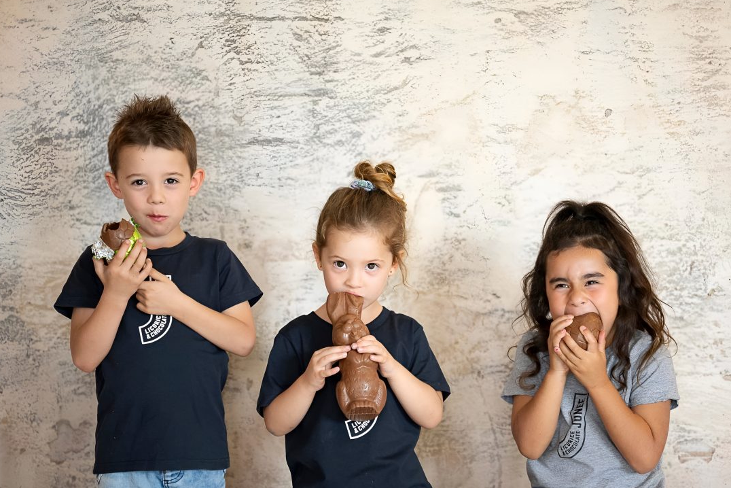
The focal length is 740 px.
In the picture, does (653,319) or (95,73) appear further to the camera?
(95,73)

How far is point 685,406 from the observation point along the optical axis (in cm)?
330

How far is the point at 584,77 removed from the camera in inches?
131

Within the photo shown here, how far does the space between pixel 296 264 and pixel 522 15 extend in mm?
1524

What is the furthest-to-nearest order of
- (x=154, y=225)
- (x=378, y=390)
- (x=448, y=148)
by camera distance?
(x=448, y=148)
(x=154, y=225)
(x=378, y=390)

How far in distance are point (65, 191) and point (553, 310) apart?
2.27m

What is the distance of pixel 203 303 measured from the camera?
2.64 m

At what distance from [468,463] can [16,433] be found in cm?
209

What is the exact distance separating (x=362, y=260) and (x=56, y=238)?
1772 millimetres

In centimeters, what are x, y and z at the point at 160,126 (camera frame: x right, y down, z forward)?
(-73, -42, 264)

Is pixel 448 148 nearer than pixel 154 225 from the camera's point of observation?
No

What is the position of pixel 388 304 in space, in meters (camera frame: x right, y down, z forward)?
(0.11, 0.28, 3.40)

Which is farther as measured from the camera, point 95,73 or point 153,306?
point 95,73

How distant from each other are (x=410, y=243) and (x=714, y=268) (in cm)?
136

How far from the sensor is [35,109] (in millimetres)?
3430

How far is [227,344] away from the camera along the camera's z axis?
8.61 ft

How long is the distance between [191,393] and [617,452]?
1.46 metres

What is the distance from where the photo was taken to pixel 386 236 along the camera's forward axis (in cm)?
242

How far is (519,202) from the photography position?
3353 millimetres

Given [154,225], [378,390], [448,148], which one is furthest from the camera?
[448,148]

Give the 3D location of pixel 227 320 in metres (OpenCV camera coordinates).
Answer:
(-0.49, 0.27, 2.62)

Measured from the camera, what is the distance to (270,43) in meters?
3.39

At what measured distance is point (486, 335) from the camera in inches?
134
